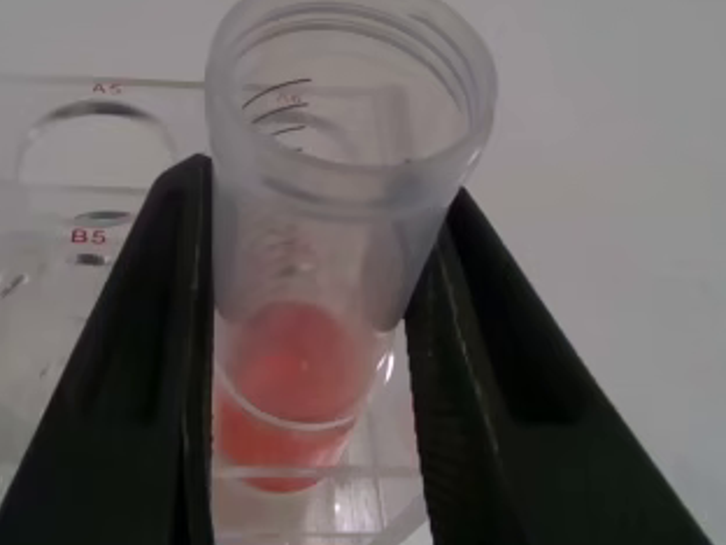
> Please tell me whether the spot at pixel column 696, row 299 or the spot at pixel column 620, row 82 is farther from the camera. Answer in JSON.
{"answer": "spot at pixel column 620, row 82"}
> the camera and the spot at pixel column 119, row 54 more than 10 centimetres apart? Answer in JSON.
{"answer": true}
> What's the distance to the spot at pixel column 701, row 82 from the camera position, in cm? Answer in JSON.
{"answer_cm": 29.6}
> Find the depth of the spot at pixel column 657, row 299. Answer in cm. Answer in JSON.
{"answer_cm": 23.7}
